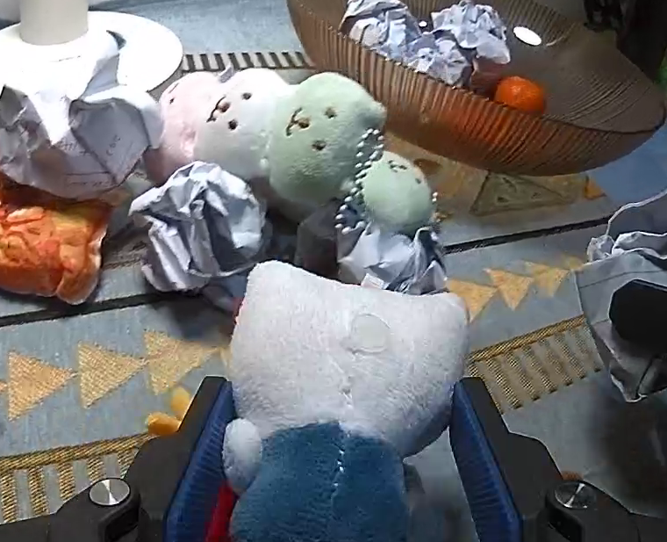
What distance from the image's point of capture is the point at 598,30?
18.98 inches

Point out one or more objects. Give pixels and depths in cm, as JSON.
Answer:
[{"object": "white-and-blue plush toy", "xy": [345, 367], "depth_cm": 11.3}]

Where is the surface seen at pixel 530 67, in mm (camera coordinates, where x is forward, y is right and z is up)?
(421, 170, 175)

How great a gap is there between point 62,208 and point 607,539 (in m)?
0.215

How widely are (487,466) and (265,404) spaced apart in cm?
4.7

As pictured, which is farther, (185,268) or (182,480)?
(185,268)

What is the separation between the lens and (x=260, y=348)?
0.117m

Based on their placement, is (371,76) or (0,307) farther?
(371,76)

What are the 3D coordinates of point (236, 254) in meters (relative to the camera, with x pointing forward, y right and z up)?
(0.191, -0.035, 0.006)

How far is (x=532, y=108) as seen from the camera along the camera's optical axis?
0.358 meters

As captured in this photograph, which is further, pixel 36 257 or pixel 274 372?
pixel 36 257

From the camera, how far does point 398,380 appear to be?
11.4 centimetres

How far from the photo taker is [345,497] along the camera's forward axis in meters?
0.093

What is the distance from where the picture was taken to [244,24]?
1.355ft

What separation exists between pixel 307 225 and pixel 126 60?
19.6 cm

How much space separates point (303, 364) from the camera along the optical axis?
0.113 meters

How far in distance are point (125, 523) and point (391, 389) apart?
0.201ft

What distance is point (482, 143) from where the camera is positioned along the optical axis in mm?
257
